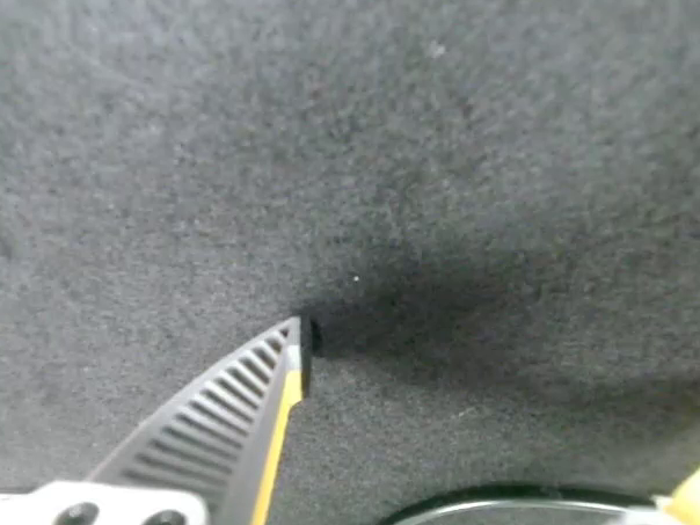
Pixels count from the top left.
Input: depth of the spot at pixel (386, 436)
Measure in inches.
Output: Approx. 5.4 inches
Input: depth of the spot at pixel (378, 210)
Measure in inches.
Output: Approx. 3.7 inches
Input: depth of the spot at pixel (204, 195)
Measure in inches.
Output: Approx. 3.8 inches
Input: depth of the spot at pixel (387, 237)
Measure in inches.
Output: Approx. 3.8 inches
